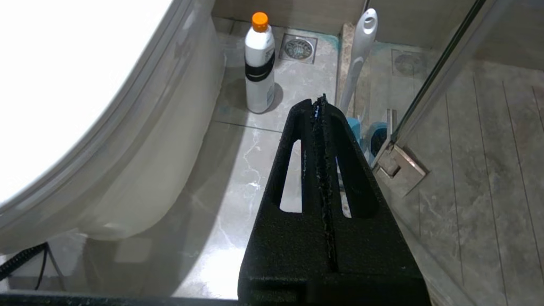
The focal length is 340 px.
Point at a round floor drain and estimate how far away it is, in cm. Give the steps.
Position in the image: (297, 47)
Edge pixels: (284, 46), (312, 51)
Apparent size = sqrt((312 - 284)^2 + (51 - 46)^2) = 28 px
Actual size: about 7.9 cm
Distance from the camera = focal length * actual size / apparent size = 340 * 7.9 / 28 = 95.9 cm
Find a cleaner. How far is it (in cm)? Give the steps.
Position in the image: (259, 41)
Edge pixels: (245, 62), (274, 62)
Apparent size = 274 - 245 = 29 px
Actual size: about 6.1 cm
Distance from the camera = focal length * actual size / apparent size = 340 * 6.1 / 29 = 71.5 cm
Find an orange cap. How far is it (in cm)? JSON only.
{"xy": [259, 18], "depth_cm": 64.6}
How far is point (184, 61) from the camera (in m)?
0.488
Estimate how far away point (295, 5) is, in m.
0.924
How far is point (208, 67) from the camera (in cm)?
79.7
